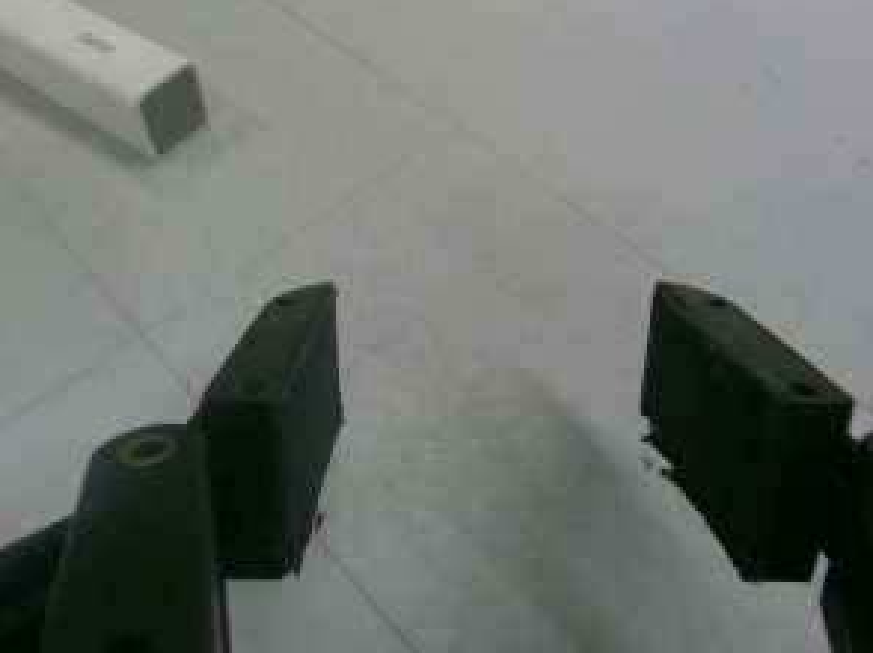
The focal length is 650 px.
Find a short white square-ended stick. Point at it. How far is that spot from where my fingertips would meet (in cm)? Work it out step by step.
Where the fingertips would meet: at (486, 333), depth ≈ 11.2 cm
Short white square-ended stick: at (46, 43), depth ≈ 15.0 cm
Forward = object depth − fingertip depth = 15.0 − 11.2 = 3.8 cm
Right of the fingertips ≈ -10.0 cm
Down from the fingertips ≈ -6.6 cm
Straight-line distance = √(forward² + right² + down²) = √(3.8² + (-10.0)² + (-6.6)²) = 12.6 cm
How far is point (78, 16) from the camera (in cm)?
15.5
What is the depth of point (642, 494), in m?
0.12
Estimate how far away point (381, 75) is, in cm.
18.1
